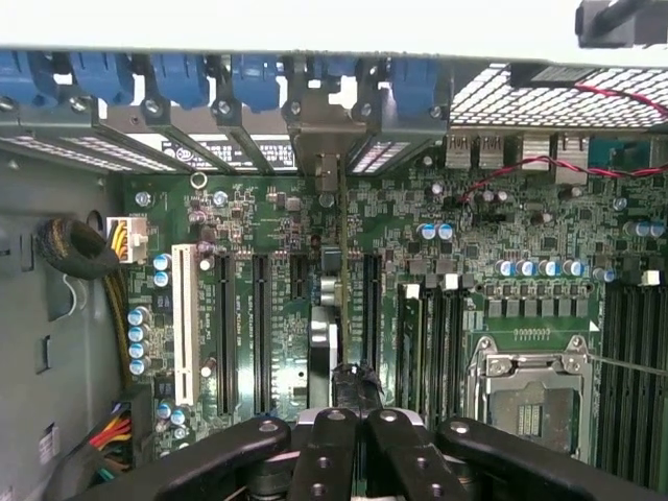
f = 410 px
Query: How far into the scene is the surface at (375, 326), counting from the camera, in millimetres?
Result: 233 millimetres
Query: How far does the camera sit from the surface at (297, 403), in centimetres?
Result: 23.5 centimetres
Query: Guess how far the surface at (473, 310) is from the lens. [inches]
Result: 9.3 inches
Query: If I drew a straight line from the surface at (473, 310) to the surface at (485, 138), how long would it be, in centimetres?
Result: 9.6 centimetres
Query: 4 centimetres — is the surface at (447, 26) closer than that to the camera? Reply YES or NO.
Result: NO
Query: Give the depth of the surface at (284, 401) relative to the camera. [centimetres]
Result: 23.5 centimetres
